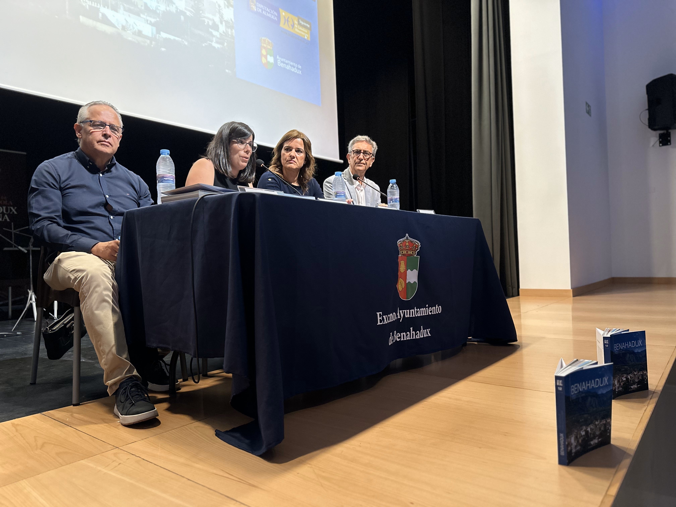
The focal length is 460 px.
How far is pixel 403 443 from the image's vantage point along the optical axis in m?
1.08

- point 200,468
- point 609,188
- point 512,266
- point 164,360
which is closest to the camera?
point 200,468

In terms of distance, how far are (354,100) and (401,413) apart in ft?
16.8

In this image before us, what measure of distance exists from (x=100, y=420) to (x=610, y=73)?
19.7 feet

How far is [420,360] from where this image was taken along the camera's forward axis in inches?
76.7

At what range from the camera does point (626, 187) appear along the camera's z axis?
5.17 m

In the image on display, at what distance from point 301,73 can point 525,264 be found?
2725 mm

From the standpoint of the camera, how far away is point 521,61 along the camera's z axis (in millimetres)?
4188

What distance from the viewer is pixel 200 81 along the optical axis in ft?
11.0

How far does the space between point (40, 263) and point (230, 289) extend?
0.91m

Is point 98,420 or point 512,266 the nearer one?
point 98,420

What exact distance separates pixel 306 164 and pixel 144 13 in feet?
5.19

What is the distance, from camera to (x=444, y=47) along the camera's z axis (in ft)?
16.0

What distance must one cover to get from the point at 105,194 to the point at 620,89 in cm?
557

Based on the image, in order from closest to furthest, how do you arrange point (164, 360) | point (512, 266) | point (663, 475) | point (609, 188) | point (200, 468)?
point (200, 468) < point (663, 475) < point (164, 360) < point (512, 266) < point (609, 188)

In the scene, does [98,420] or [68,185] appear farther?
[68,185]

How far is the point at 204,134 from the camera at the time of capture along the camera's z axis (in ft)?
12.1

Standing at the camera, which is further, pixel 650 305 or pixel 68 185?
pixel 650 305

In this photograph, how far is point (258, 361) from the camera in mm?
1051

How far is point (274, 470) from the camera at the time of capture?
969mm

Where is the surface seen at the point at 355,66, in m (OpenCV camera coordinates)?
(0.22, -2.35, 5.72)

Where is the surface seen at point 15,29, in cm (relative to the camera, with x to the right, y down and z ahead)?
(-172, -120, 244)

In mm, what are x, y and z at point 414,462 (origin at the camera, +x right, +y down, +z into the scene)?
(164, 448, 979)
